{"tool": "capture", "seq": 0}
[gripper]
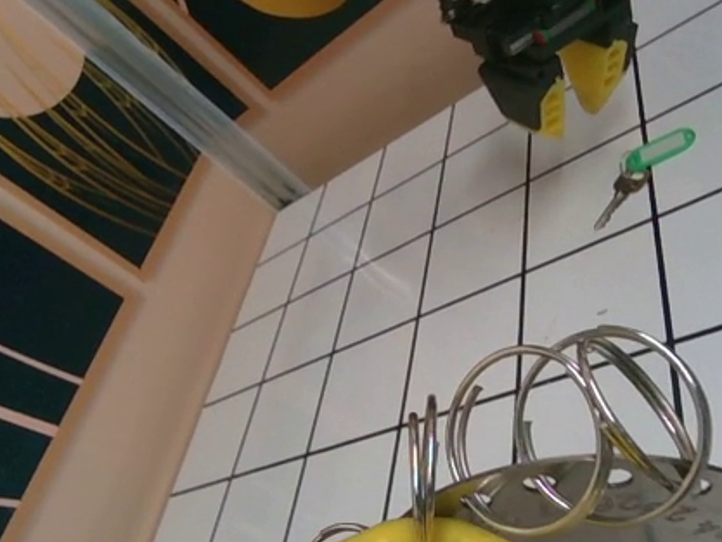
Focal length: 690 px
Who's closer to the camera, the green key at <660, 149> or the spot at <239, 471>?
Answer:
the green key at <660, 149>
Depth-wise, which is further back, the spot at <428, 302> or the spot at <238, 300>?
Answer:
the spot at <238, 300>
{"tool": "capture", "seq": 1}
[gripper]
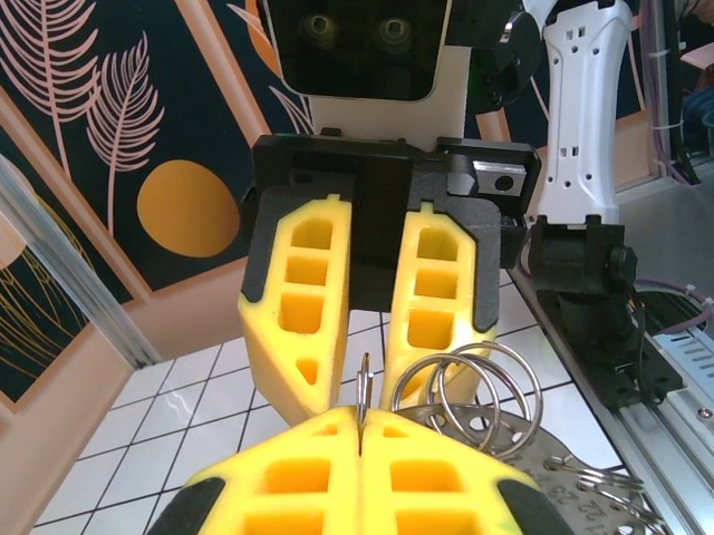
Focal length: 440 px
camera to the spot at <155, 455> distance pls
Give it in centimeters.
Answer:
60.3 cm
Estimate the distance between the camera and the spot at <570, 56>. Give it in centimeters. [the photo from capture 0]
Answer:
44.8 cm
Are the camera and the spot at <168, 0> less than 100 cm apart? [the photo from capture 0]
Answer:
yep
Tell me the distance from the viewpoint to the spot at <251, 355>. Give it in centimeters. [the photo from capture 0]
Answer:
71.8 cm
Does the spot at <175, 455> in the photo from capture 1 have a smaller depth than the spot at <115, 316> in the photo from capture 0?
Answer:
yep
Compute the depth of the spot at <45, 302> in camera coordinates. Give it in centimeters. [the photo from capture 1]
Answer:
75.1 cm
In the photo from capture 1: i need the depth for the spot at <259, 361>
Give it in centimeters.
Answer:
11.1 cm
